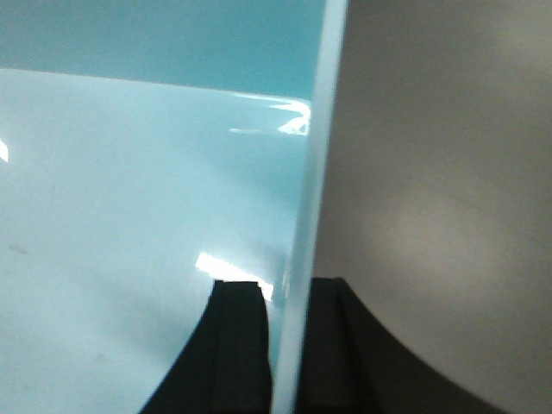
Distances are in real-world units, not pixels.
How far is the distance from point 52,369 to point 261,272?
0.106 meters

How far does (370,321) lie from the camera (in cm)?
8.9

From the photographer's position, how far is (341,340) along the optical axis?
86 mm

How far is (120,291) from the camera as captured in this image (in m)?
0.202

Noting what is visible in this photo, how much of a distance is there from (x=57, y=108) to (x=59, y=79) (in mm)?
15

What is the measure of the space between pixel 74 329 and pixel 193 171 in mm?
93

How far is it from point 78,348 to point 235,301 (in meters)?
0.142

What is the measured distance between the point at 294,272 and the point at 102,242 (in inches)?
4.46

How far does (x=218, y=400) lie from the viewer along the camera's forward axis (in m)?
0.069

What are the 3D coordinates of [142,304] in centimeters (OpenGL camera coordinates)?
(-6.2, -5.2, -20.2)

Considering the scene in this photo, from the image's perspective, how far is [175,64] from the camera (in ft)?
0.614

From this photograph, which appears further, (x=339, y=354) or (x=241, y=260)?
(x=241, y=260)

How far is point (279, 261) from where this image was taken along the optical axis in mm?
203

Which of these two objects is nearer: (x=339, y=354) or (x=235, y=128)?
(x=339, y=354)

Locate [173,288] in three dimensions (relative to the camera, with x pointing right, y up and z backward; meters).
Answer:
(-0.048, -0.045, -0.203)

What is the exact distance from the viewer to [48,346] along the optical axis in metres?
0.200

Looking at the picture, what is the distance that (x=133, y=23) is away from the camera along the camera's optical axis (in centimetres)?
16.3

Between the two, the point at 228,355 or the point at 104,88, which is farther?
the point at 104,88

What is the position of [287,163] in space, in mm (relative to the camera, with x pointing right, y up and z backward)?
(6, 14, -206)

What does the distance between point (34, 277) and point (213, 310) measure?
147 mm

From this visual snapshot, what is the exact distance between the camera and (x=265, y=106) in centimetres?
20.7
